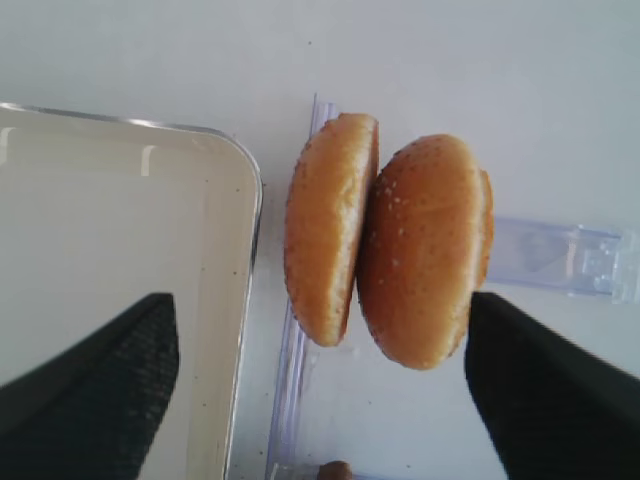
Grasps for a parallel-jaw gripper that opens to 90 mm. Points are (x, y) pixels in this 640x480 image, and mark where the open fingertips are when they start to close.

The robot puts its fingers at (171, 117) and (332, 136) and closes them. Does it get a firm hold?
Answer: No

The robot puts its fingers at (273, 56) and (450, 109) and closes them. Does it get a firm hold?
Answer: No

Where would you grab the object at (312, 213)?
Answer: [[257, 217], [384, 236]]

